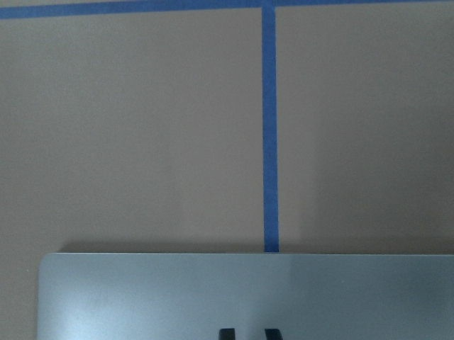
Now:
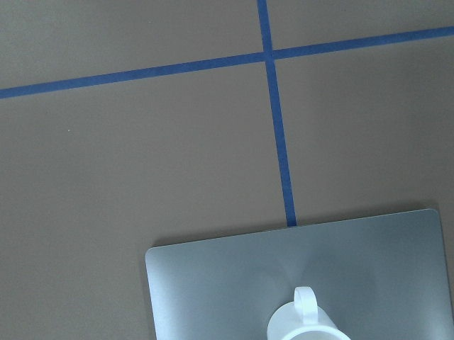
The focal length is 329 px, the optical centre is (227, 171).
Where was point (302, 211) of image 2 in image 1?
[286, 230]
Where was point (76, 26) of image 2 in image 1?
out of view
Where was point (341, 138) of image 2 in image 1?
[361, 128]
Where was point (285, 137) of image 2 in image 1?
[277, 117]
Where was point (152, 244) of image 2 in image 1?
[59, 249]
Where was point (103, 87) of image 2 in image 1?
[37, 20]
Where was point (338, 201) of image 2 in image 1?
[346, 224]
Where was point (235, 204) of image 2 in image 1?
[188, 205]
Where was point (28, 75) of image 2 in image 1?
out of view
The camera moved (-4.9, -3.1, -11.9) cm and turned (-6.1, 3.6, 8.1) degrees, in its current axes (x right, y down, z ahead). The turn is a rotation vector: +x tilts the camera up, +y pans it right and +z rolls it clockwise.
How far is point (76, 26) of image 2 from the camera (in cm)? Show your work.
Same point in image 1: out of view, so can't triangulate
Estimated depth: about 35.1 cm
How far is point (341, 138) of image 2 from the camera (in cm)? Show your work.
Same point in image 1: (361, 128)
Lens distortion: small
Corrected for the turn = (361, 128) rotated by (6.1, -3.6, -8.1) degrees = (330, 76)
Parallax in y = 76 - 138 = -62 px
Pixels from centre = 76 - 171 = -95 px
Depth = (focal length * move down - pixels from centre * move ahead) / parallax = (329 * (-3.1) - (-95) * (-11.9)) / (-62) = (-1019.9 - 1130.5) / (-62) = -2150.4 / (-62) = 34.7 cm
